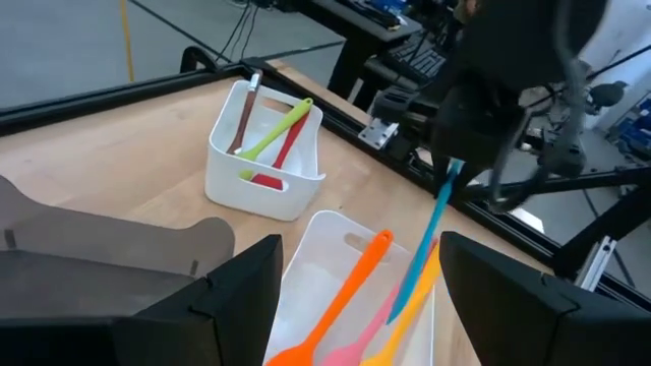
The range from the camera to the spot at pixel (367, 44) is 920 millimeters.
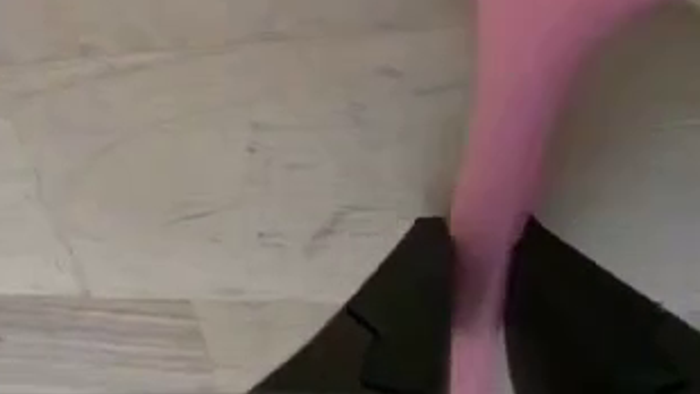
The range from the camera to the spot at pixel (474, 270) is 103 millimeters.
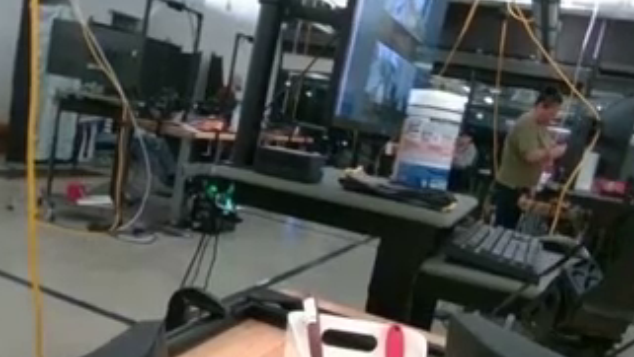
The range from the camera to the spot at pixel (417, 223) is 1121 millimeters.
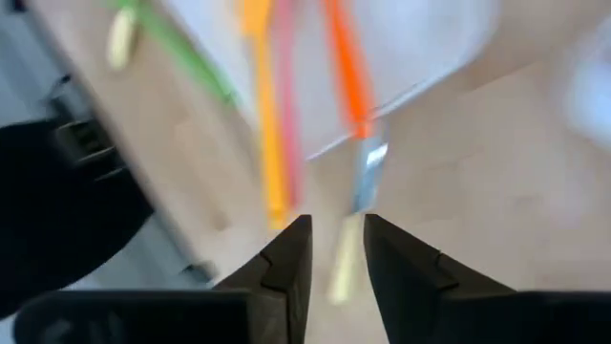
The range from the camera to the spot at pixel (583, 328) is 35 millimeters.
